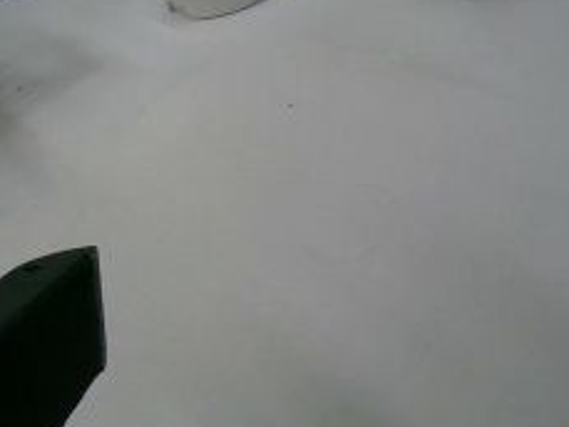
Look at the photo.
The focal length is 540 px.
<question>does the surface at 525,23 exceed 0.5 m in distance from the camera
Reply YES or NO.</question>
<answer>NO</answer>
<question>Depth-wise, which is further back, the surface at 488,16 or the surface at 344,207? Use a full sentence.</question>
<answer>In terms of distance to the camera, between the surface at 488,16 and the surface at 344,207 the larger belongs to the surface at 488,16.</answer>
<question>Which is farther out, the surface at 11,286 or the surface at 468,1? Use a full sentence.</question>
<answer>Between the surface at 11,286 and the surface at 468,1, the one lying at greater depth is the surface at 468,1.</answer>
